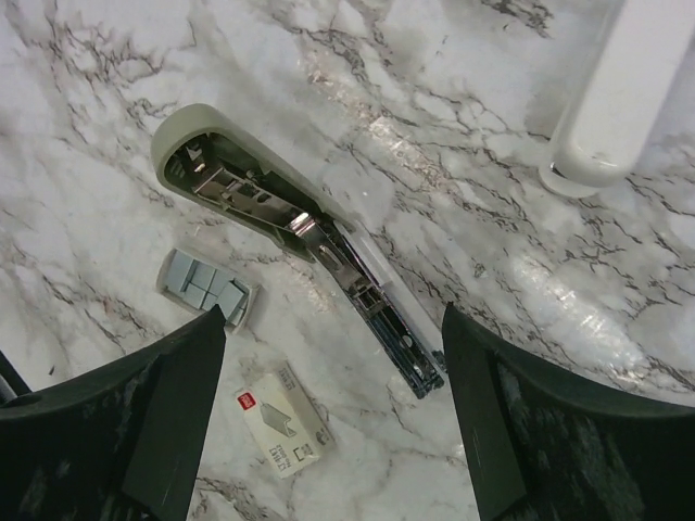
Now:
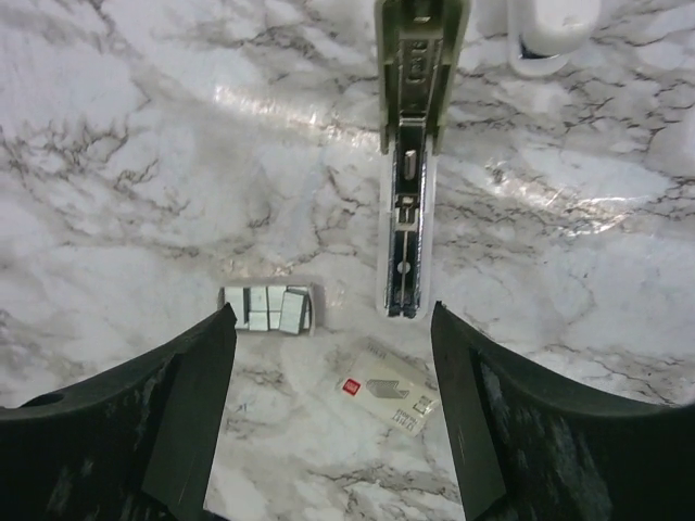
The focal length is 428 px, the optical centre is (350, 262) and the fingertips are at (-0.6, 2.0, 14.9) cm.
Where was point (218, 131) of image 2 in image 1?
[242, 103]
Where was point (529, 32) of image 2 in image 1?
[559, 149]
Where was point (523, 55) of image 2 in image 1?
[552, 168]
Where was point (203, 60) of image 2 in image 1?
[259, 30]
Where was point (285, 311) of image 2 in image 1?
[221, 299]
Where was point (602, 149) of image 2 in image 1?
[590, 294]
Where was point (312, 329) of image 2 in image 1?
[238, 328]
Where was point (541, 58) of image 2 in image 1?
[566, 178]
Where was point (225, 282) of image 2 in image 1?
[182, 245]
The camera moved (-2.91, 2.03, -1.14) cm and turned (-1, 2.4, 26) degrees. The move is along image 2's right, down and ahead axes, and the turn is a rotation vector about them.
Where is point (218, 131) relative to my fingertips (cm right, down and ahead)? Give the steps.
Match in image 1: (242, 103)
Lens distortion: small
Without the rotation = (242, 103) rotated by (1, -2.4, -26) degrees = (161, 161)
Shift in x = 161 - 218 = -57 px
Pixels from centre = 161 - 350 = -189 px
Depth = (focal length * move right - pixels from centre * move ahead) / shift = (428 * (-2.91) - (-189) * (-1.14)) / (-57) = (-1245.48 - 215.46) / (-57) = -1460.94 / (-57) = 25.6 cm
Right of the camera = (x - centre x) * depth / focal length = (218 - 350) * 25.6 / 428 = -7.9 cm
Down from the camera = (y - centre y) * depth / focal length = (131 - 262) * 25.6 / 428 = -7.8 cm
From the fingertips = (right, down, depth) - fingertips = (-7.9, -7.8, 25.6) - (-0.6, 2.0, 14.9) = (-7.3, -9.8, 10.7) cm
Would closing now pinch that exact spot? no
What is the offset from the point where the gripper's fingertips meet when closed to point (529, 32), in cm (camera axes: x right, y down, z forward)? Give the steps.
Match in image 1: (559, 149)
Lens distortion: small
Without the rotation = (559, 149) rotated by (1, -2.4, -26) degrees = (468, 68)
Shift in x = 468 - 529 = -61 px
Pixels from centre = 468 - 350 = 118 px
Depth = (focal length * move right - pixels from centre * move ahead) / shift = (428 * (-2.91) - 118 * (-1.14)) / (-61) = (-1245.48 - (-134.52)) / (-61) = -1110.96 / (-61) = 18.2 cm
Right of the camera ≈ 7.7 cm
Down from the camera ≈ -10.0 cm
From the fingertips = (right, down, depth) - fingertips = (7.7, -10.0, 18.2) - (-0.6, 2.0, 14.9) = (8.3, -12.0, 3.3) cm
Would closing now pinch that exact spot? no
